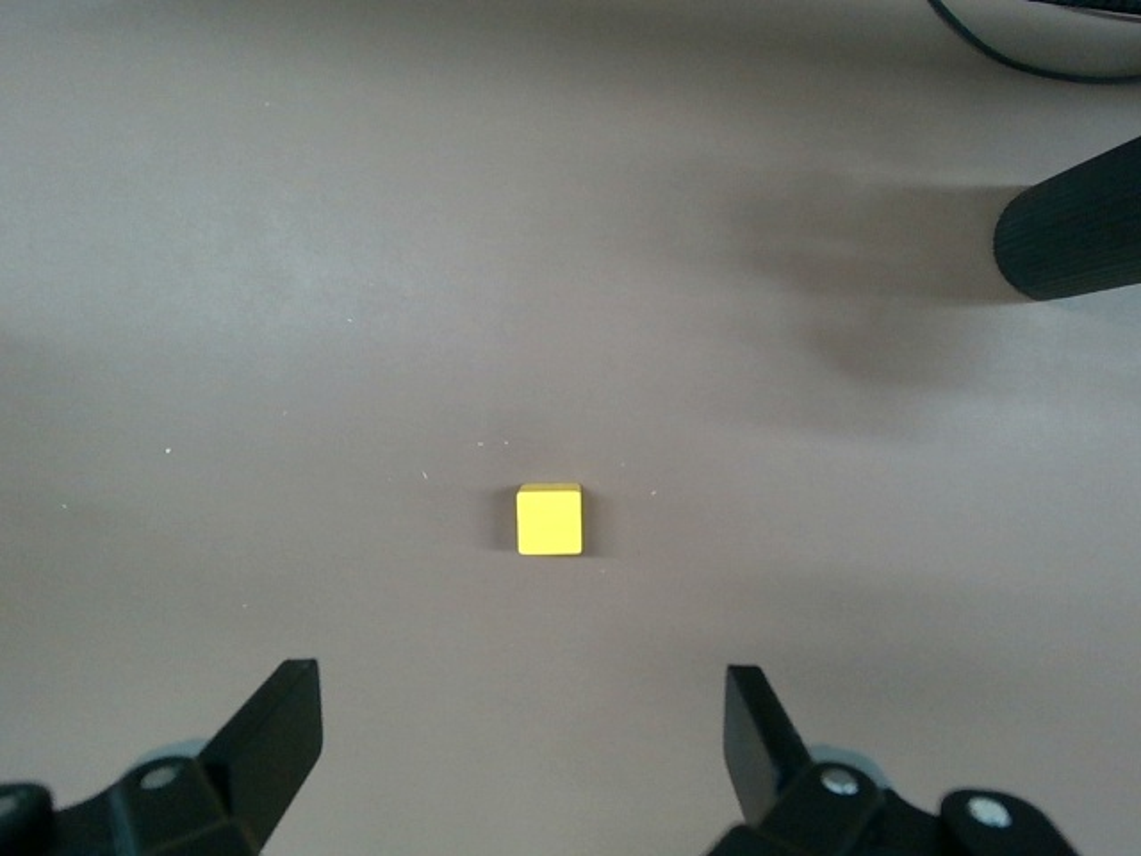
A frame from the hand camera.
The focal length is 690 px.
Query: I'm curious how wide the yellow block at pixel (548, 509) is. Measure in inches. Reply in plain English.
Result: Around 2 inches, I'd say.
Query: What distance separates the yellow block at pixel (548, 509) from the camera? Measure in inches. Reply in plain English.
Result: I'd estimate 21 inches.
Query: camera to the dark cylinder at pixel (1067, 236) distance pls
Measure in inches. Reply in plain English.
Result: It's 19 inches away.
